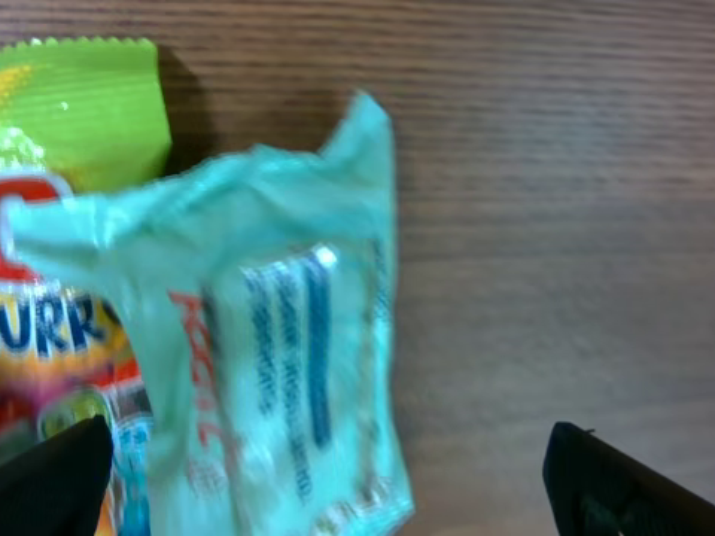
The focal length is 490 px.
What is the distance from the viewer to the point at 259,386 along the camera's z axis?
100 millimetres

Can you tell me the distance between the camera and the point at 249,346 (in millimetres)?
96

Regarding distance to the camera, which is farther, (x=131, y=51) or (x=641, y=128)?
(x=641, y=128)

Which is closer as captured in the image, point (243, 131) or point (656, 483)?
point (656, 483)

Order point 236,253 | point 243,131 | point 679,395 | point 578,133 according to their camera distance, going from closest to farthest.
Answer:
1. point 236,253
2. point 243,131
3. point 578,133
4. point 679,395

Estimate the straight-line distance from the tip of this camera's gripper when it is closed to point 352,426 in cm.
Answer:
2.2

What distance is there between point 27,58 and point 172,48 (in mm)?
30

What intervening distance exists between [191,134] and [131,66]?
21mm

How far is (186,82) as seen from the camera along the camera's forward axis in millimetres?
112

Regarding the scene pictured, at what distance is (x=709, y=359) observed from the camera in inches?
7.85

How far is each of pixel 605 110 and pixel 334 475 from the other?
130mm

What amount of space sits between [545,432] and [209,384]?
0.459 feet

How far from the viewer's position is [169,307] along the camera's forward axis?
0.295 ft

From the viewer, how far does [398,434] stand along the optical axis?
0.16 metres

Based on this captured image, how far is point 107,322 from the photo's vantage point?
0.309 feet

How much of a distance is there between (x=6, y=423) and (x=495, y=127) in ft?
0.46

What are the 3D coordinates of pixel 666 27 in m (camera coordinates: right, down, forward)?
(0.090, -0.070, 0.146)

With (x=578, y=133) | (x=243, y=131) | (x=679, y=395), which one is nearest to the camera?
(x=243, y=131)

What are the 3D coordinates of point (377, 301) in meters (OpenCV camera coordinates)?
(0.004, 0.008, 0.113)

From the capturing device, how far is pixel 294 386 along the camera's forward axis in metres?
0.10

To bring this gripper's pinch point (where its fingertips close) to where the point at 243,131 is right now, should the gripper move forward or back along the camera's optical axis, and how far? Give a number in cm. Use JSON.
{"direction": "forward", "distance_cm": 2.5}

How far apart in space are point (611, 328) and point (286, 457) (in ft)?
0.43

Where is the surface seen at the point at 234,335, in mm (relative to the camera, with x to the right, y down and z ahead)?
(-24, 13, 95)

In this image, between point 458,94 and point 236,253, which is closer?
point 236,253

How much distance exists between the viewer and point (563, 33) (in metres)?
0.14

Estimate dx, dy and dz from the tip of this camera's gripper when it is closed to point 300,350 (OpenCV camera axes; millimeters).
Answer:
(-6, -17, 7)

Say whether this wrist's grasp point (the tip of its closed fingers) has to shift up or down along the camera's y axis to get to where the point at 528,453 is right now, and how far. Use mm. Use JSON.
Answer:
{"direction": "down", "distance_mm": 36}
